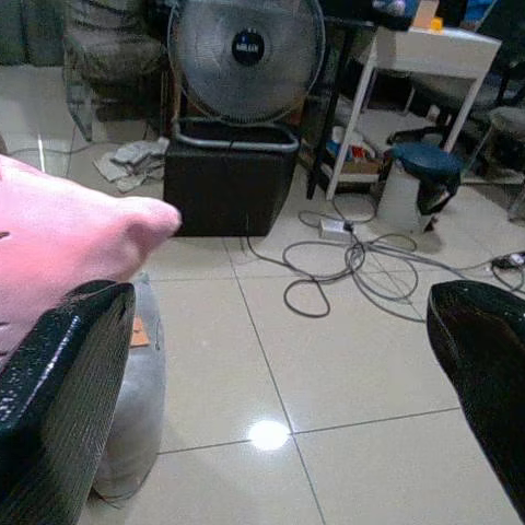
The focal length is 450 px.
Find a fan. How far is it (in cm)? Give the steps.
Position in the image: (245, 55)
Opposite edges: (172, 64), (321, 64)
Size in pixels = 321 − 172 = 149 px
True size ≈ 44.4 cm
Depth = focal length × true size / size in pixels = 450 × 44.4 / 149 = 134.1 cm
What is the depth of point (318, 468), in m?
0.928
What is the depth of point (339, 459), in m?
0.949
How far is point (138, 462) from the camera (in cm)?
75.2
